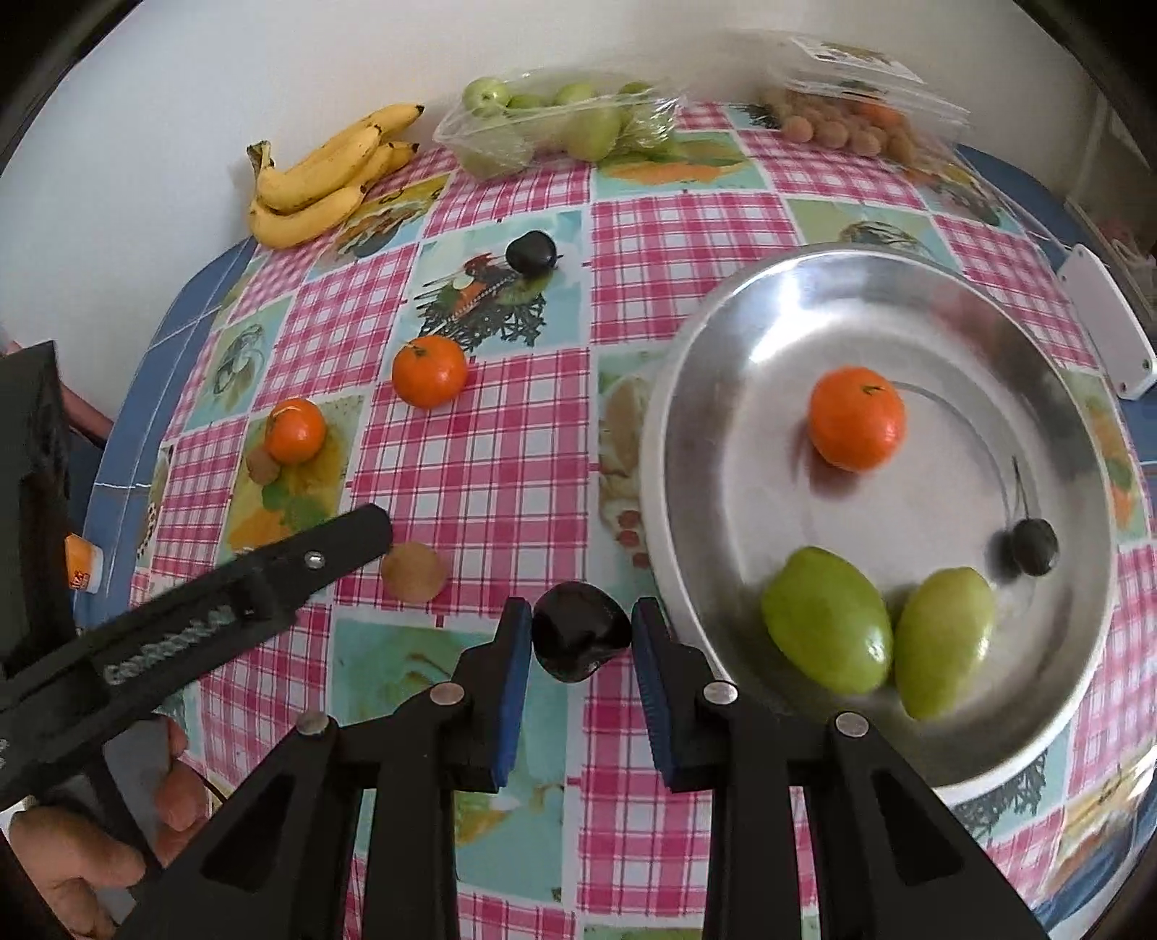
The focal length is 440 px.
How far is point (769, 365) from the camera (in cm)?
17.7
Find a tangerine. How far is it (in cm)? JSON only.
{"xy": [856, 418], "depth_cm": 13.3}
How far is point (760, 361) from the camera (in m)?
0.18
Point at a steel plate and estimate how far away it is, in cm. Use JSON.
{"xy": [688, 433], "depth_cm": 15.6}
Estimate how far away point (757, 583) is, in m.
0.15
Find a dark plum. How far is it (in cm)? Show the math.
Pixel: (578, 631)
Edge pixels: (546, 591), (603, 665)
Span in the image = √((603 - 546)² + (665 - 591)²) = 93 px
Actual span ≈ 2.7 cm
Depth = focal length × actual span / span in the image = 440 × 2.7 / 93 = 12.8 cm
